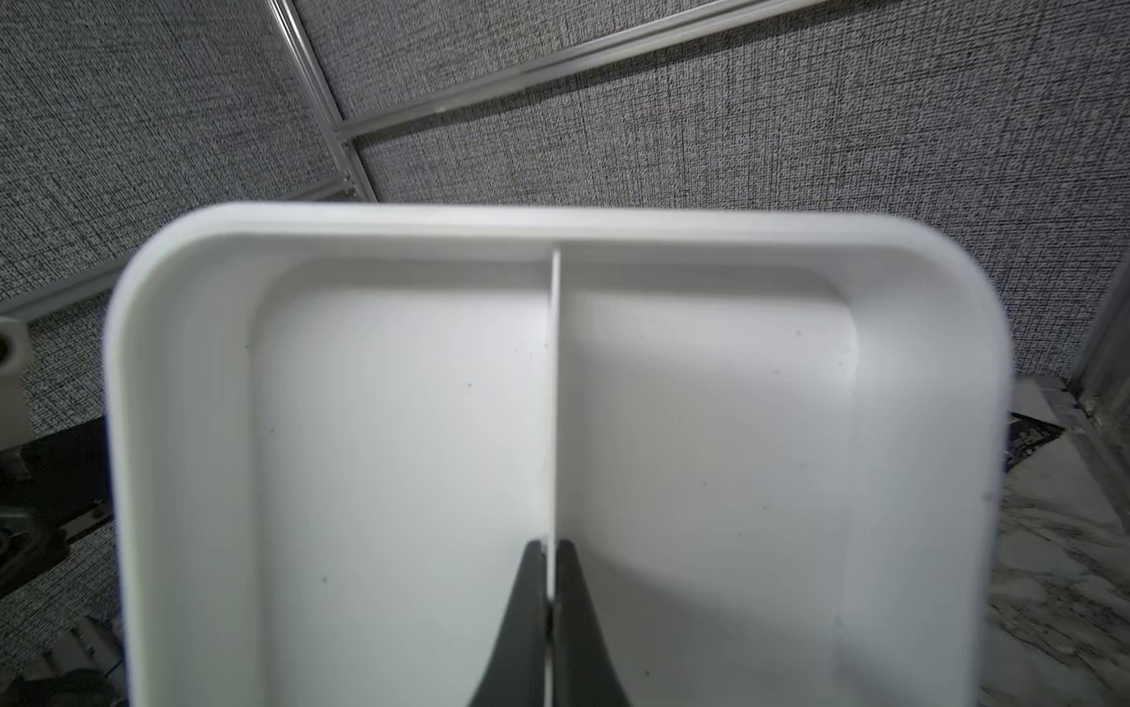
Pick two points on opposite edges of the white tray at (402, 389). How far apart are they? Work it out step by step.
Real span ≈ 17.5 cm
Opposite edges: (113, 455), (1000, 455)
Span in the image = 1000 - 113 = 887 px
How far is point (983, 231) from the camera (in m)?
0.459
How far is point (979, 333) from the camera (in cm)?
7.8
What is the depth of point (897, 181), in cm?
47.5
